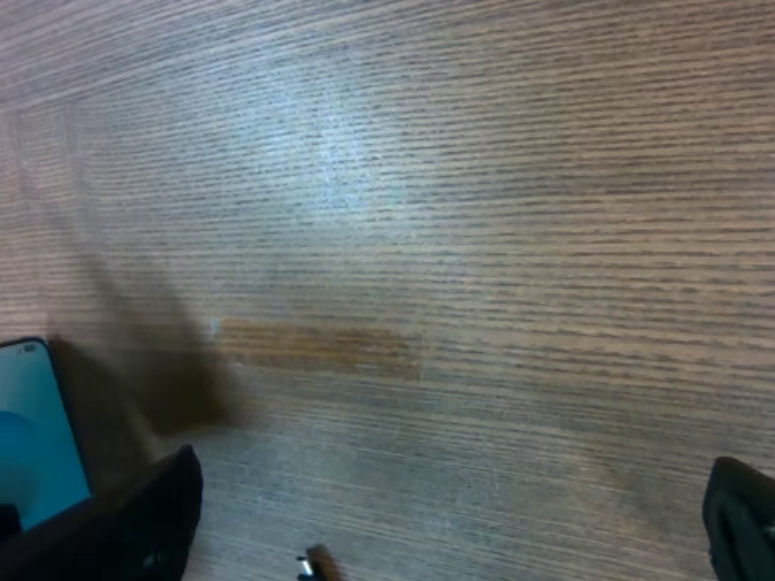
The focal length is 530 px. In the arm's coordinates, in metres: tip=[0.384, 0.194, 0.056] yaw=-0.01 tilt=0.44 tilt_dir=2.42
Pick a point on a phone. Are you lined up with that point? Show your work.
Phone: at (12, 460)
Where the gripper would land: (531, 373)
Offset right in the picture ≈ -0.209 m
Offset up in the picture ≈ -0.054 m
Picture right, in the arm's axes = (cos(yaw), sin(yaw)) = (cos(-0.01), sin(-0.01)) = (1.000, -0.010)
Picture up, in the arm's axes = (-sin(yaw), cos(yaw)) = (0.010, 1.000)
Move = offset right × picture right + offset up × picture up = -0.209 × (1.000, -0.010) + (-0.054) × (0.010, 1.000) = (-0.210, -0.052) m
Target = tip + move = (0.384, 0.194) + (-0.210, -0.052) = (0.174, 0.142) m
Length of the move = √((-0.210)² + (-0.052)²) = 0.216 m
Lined up (within 0.02 m)? 0.216 ≥ 0.02, so no
